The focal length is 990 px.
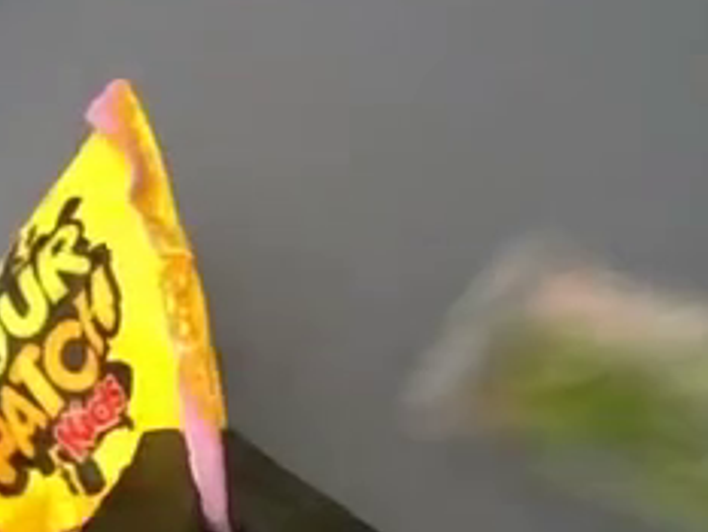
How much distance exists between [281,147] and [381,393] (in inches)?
1.90

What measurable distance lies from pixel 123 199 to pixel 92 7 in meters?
0.091

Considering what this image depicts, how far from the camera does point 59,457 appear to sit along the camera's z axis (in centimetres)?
11.5

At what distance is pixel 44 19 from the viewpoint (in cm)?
19.5

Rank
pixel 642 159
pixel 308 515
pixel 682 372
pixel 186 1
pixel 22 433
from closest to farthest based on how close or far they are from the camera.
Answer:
pixel 308 515, pixel 22 433, pixel 682 372, pixel 642 159, pixel 186 1

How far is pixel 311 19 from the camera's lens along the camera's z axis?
18.8 cm

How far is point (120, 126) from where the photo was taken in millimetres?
123

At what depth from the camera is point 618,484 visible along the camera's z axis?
0.152m

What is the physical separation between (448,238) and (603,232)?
0.023 meters

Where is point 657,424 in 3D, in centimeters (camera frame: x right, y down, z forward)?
(4.1, 2.2, 15.0)

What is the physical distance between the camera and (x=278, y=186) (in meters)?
0.176

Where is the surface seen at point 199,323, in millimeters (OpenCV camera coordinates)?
(-18, 7, 113)

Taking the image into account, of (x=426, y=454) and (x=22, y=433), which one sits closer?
(x=22, y=433)

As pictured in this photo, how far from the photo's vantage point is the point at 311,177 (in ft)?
0.578

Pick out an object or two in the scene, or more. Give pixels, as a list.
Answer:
- wrapper (120, 466)

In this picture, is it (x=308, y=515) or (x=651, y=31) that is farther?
(x=651, y=31)

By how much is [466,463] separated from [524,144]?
0.054 m

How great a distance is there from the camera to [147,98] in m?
0.185
